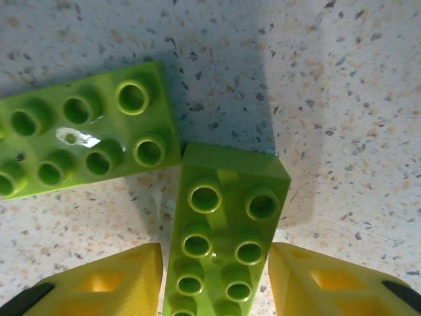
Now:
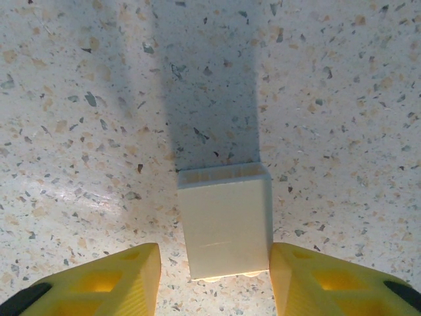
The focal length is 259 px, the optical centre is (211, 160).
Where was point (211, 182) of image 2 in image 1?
moved
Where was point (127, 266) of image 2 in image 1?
on the gripper
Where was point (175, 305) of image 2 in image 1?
out of view
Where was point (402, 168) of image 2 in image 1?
out of view
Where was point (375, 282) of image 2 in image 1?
on the gripper
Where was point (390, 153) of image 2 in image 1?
out of view
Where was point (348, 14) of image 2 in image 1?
out of view
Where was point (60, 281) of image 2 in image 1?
on the gripper
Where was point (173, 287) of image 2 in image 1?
out of view
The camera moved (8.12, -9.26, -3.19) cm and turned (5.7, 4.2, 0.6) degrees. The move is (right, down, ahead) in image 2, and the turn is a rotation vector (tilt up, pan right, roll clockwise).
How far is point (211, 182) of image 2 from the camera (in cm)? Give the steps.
In image 1: it moved, so can't triangulate
Estimated depth ≈ 8.6 cm
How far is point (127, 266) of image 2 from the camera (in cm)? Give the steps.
In image 1: it moves with the camera, so can't triangulate
Estimated depth ≈ 7.1 cm
